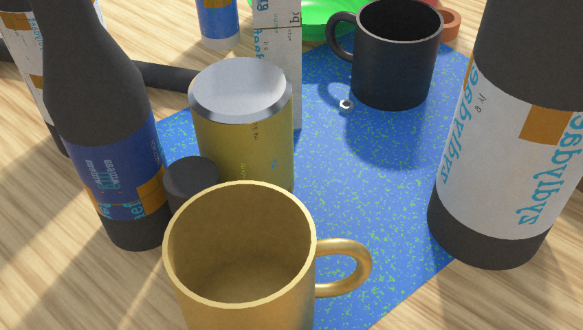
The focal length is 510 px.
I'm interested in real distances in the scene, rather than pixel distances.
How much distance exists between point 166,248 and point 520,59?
0.216 metres

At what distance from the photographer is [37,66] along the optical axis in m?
0.384

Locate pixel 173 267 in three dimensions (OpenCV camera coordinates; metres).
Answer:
(-0.070, 0.061, 0.300)

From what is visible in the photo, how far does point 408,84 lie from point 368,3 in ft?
0.291

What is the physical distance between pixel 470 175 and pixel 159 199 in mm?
216

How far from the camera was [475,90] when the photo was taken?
0.970ft

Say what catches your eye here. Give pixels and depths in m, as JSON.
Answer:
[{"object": "nut", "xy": [346, 106], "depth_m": 0.506}, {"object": "mug", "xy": [390, 62], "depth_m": 0.458}, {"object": "can", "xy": [245, 120], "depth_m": 0.334}]

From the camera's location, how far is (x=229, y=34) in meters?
0.566

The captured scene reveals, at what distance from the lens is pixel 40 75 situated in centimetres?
39.1

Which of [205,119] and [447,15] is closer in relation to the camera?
[205,119]

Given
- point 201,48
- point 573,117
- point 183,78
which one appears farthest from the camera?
point 201,48

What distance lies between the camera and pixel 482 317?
1.150ft

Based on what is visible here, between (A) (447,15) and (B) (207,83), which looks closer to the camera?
(B) (207,83)

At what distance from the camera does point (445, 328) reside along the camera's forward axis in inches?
13.62

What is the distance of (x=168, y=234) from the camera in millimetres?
294

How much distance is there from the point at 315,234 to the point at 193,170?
4.12 inches

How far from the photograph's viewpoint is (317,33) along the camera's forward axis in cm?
53.8

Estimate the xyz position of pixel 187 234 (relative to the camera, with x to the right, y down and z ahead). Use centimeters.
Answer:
(-6.6, 4.4, 32.2)
